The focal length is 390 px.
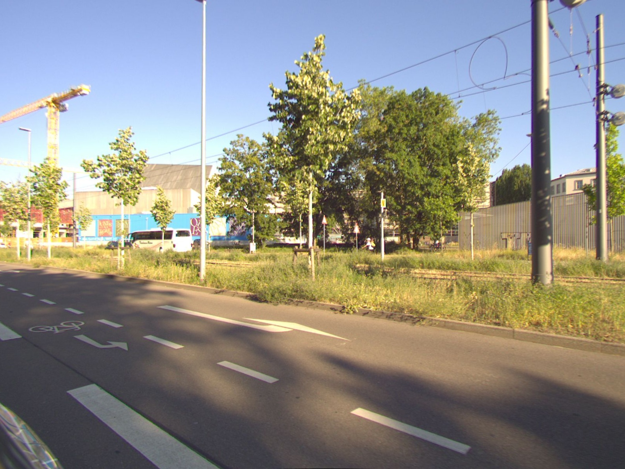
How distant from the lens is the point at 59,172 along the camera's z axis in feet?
80.8

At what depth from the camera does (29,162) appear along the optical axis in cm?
2676

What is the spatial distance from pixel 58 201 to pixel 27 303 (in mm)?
17631

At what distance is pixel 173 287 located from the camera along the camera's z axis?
11.6 meters

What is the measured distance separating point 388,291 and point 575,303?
130 inches

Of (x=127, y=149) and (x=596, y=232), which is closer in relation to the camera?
(x=127, y=149)

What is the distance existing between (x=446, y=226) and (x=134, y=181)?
28.4 meters

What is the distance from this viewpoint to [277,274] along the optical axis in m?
9.72

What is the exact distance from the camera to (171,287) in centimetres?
1175

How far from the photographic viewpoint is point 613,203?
84.6 ft

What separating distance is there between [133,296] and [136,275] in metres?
4.41

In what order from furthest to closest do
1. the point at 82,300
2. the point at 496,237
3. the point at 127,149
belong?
the point at 496,237 → the point at 127,149 → the point at 82,300

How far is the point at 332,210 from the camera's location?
45.3m

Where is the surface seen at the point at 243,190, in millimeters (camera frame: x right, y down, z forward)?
(-8888, -5554, 50893)

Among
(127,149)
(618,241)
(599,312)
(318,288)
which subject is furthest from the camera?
(618,241)

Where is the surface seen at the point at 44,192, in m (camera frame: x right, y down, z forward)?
(-15.48, -2.39, 23.15)

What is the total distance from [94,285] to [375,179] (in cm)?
3060

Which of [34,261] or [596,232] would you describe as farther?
[596,232]

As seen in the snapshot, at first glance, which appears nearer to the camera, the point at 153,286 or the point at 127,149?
the point at 153,286

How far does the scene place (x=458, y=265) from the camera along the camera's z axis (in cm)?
1603

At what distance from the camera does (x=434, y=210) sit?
109 ft

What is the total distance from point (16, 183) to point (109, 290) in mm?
24228

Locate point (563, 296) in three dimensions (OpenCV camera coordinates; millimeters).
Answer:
(3925, 945, 5953)
